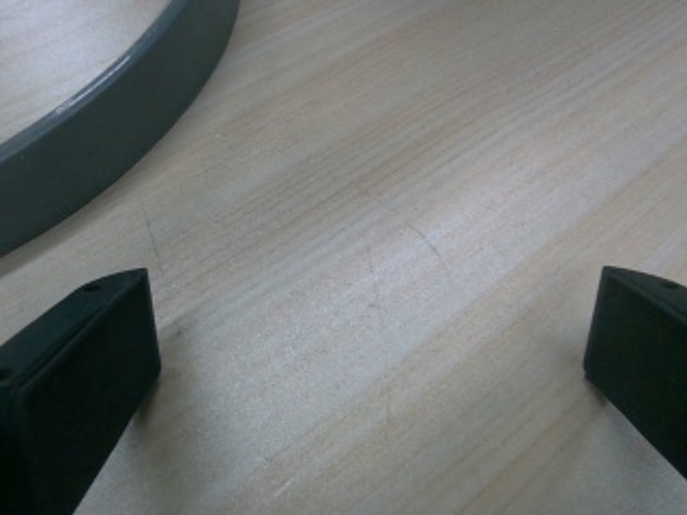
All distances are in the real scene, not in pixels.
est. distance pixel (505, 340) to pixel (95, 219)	10.1 cm
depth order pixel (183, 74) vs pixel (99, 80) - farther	pixel (183, 74)
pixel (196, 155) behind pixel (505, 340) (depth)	2.2 cm
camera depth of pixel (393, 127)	13.0 cm
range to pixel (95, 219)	11.4 cm
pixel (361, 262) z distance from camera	11.0 cm
